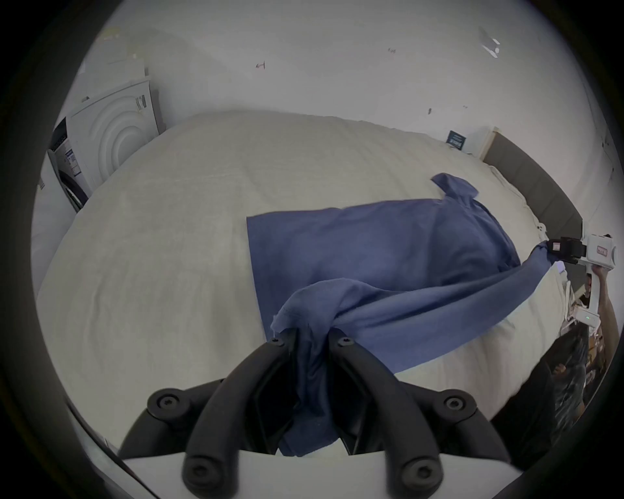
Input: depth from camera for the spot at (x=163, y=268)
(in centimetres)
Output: Approximately 20 cm
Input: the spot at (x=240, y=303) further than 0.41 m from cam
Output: No
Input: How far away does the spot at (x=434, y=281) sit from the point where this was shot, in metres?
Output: Approximately 0.23 m
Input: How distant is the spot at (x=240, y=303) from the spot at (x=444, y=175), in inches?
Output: Approximately 22 in
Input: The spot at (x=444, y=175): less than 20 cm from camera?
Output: No
